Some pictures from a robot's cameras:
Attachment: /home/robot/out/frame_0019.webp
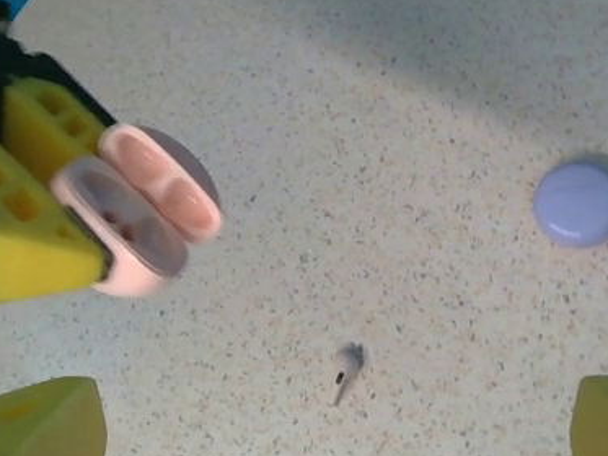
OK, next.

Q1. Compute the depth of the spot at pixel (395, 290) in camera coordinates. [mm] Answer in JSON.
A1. {"value_mm": 398}

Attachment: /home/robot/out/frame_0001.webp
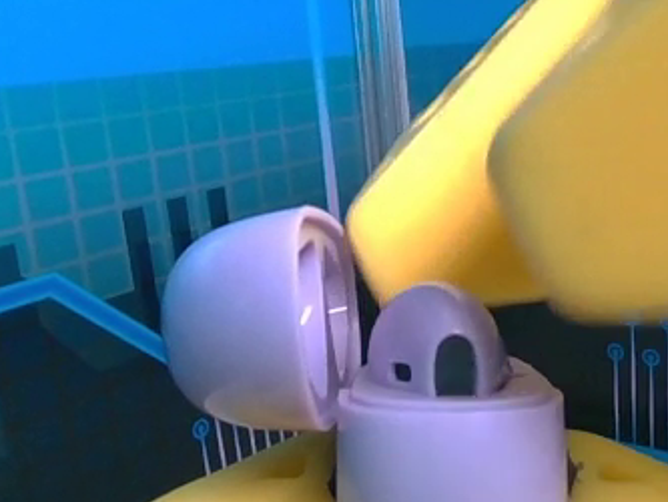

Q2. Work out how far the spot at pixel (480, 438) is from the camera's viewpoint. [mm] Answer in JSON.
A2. {"value_mm": 60}

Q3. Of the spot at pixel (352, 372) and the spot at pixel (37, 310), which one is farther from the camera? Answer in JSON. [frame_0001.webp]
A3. {"value": "spot at pixel (37, 310)"}

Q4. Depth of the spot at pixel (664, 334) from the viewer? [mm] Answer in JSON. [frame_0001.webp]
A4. {"value_mm": 723}

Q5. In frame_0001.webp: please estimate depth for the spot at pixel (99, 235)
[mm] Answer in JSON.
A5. {"value_mm": 645}

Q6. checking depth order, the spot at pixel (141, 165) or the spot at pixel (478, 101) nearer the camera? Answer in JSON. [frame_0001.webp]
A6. {"value": "spot at pixel (478, 101)"}

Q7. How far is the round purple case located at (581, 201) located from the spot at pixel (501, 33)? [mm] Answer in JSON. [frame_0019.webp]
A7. {"value_mm": 139}

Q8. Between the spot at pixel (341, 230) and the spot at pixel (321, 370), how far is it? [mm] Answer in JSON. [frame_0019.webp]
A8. {"value_mm": 90}

